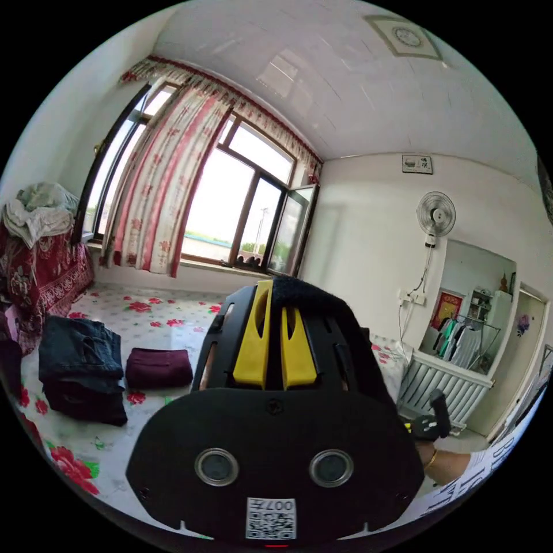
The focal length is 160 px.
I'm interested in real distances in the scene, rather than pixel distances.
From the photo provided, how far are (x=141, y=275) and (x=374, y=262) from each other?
10.201 ft

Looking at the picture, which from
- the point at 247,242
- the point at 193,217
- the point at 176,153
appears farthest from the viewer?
the point at 247,242

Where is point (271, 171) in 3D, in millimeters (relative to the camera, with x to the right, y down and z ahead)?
(-125, -1908, 2486)

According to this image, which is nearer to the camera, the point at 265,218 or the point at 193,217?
the point at 193,217

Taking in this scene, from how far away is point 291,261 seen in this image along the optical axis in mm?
2869

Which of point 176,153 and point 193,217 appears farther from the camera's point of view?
point 193,217

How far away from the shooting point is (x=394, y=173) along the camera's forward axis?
175.1cm

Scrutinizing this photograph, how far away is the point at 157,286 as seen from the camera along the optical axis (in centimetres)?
175.7

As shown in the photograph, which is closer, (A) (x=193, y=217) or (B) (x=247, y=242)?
(A) (x=193, y=217)

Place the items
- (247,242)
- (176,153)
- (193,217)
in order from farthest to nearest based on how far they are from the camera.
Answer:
(247,242) → (193,217) → (176,153)

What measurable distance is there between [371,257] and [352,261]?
0.967 feet

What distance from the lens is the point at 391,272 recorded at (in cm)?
187.3

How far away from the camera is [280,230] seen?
9.531ft

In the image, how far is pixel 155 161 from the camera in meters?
1.157

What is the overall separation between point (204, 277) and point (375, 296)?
7.912 feet

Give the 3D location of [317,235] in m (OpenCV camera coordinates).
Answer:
(0.674, -0.754, 2.646)

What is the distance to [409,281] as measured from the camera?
5.588 ft

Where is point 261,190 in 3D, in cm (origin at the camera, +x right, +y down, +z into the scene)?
(-28.7, -151.6, 250.5)

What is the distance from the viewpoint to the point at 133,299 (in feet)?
4.443

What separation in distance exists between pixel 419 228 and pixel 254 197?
2.518 metres

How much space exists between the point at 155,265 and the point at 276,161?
258.1cm

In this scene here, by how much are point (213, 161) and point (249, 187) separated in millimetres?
703

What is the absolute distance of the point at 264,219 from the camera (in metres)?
2.701
